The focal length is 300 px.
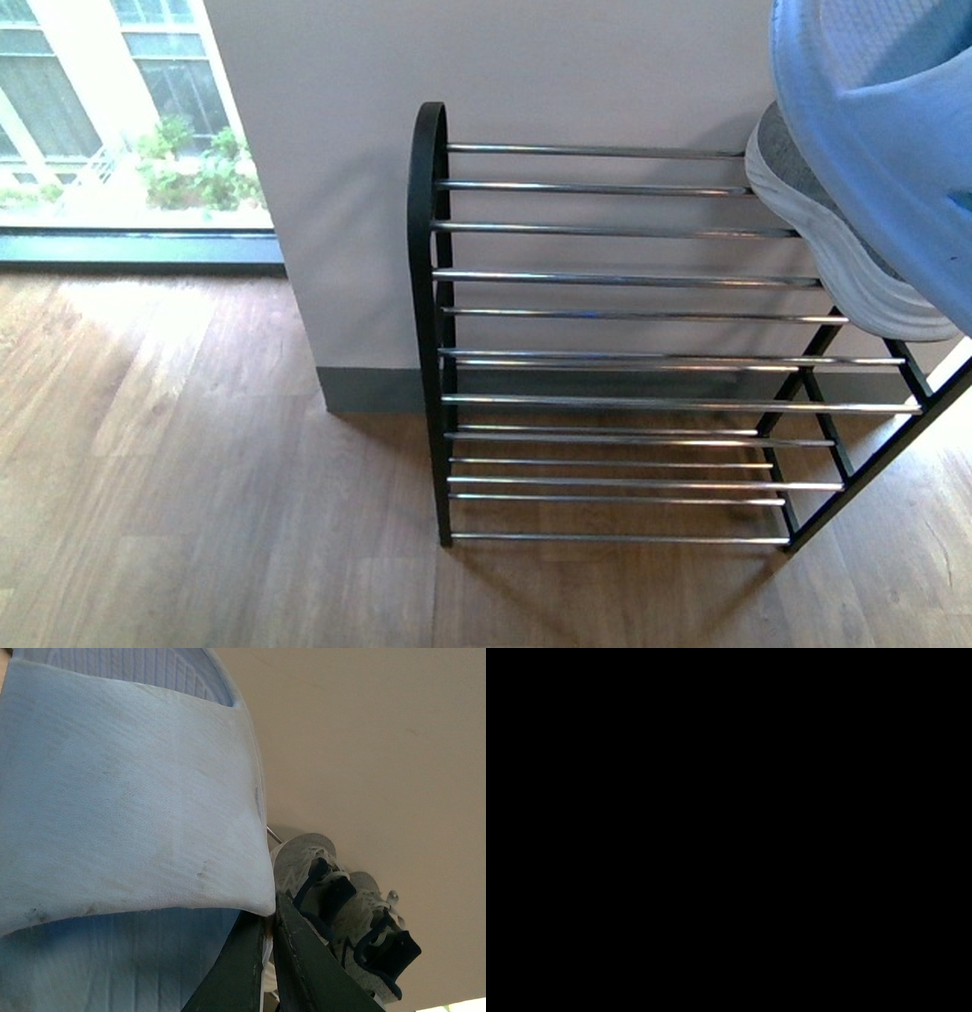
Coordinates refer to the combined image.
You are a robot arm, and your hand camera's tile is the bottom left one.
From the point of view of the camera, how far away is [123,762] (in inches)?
2.88

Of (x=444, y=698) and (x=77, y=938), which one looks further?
(x=444, y=698)

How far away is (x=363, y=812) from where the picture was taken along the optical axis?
1.447 ft

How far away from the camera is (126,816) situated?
0.226 ft

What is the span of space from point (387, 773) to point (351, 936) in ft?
0.72

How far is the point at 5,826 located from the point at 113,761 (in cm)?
2.8

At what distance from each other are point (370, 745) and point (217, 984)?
405mm

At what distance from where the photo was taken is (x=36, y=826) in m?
0.07

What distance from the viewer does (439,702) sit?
344 millimetres

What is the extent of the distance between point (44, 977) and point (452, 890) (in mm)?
512

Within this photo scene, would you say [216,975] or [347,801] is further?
[347,801]

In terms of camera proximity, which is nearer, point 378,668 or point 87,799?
point 87,799

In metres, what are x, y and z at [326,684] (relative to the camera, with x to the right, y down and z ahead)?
(0.106, -0.192, 0.386)

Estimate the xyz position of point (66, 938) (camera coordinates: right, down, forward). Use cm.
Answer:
(-6.4, 3.8, 10.7)

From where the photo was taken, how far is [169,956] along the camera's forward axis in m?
0.11

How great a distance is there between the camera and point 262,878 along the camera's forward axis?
8.3 centimetres

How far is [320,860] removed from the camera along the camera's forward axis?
0.34m
